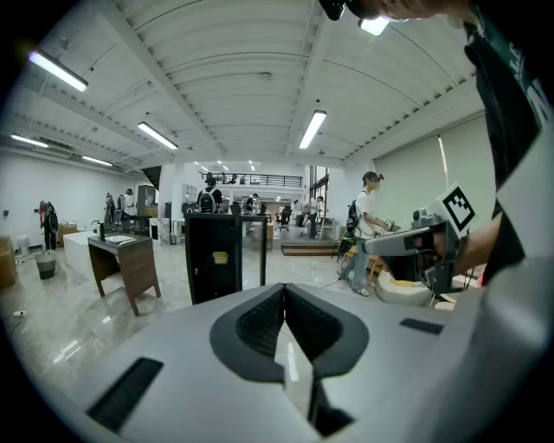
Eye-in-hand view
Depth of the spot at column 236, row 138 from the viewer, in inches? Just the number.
115.3
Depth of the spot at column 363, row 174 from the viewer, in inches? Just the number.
118.1
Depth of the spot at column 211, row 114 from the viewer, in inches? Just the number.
75.7
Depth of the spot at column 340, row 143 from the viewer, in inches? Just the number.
111.9
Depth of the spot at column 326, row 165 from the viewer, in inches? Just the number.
149.7
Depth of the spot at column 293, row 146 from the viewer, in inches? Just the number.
125.7
